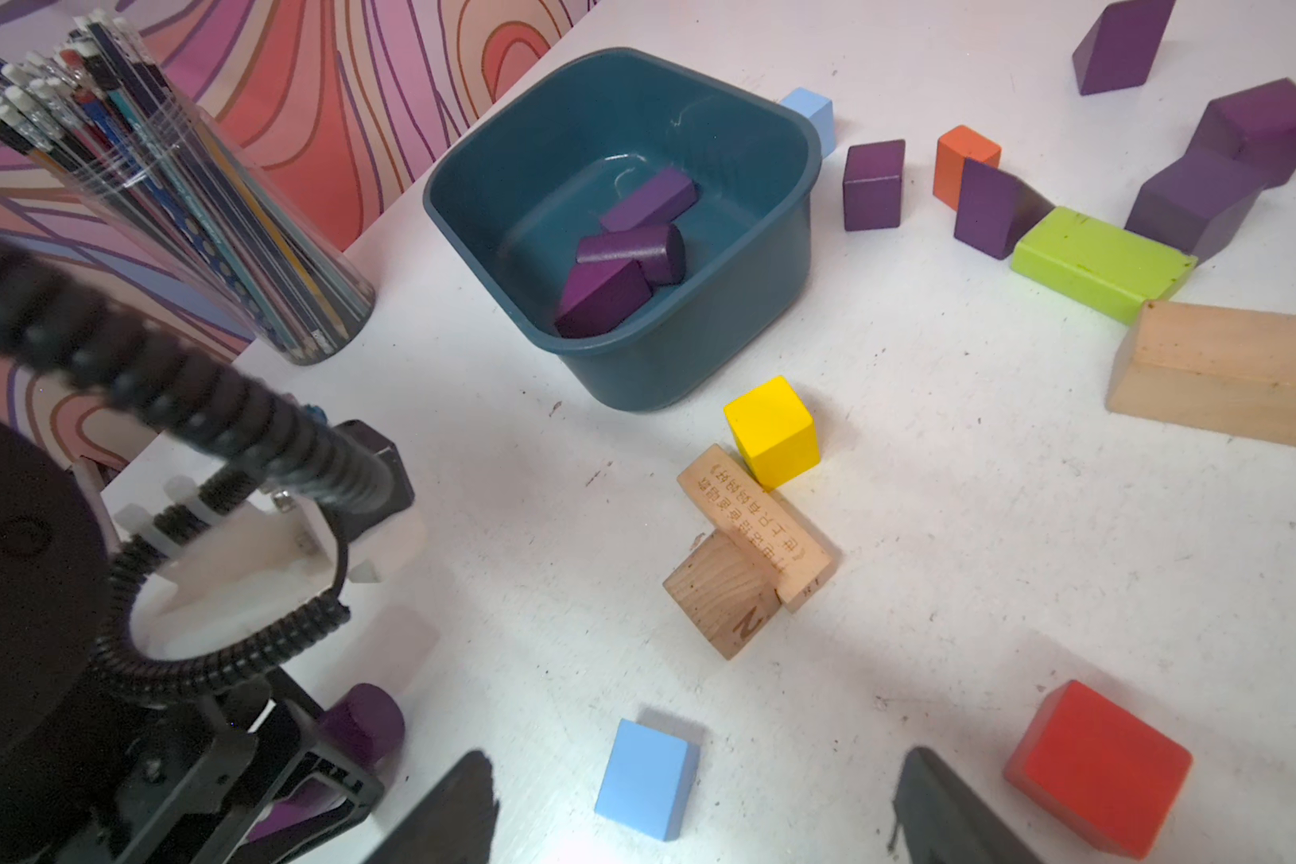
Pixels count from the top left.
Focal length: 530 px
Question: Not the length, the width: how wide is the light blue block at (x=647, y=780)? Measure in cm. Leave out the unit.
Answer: 3.2

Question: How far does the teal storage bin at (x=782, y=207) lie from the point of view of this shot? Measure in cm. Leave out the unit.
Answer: 23.2

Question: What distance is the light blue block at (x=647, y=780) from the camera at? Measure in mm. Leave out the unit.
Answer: 192

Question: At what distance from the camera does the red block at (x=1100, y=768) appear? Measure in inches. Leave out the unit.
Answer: 5.7

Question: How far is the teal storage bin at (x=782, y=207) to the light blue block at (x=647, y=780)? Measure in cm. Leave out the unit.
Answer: 22.2

